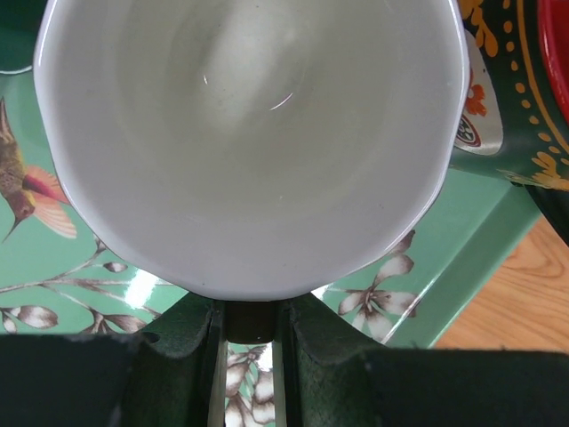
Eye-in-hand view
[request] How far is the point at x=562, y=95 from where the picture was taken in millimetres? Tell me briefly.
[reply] The depth is 82 millimeters.
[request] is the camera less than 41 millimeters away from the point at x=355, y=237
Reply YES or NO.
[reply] NO
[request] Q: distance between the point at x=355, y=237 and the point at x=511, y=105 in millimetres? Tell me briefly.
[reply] About 49 millimeters.
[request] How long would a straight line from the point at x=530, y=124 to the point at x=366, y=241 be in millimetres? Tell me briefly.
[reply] Just about 47 millimeters.
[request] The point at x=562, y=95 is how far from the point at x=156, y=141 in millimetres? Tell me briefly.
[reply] Roughly 89 millimeters in a straight line.
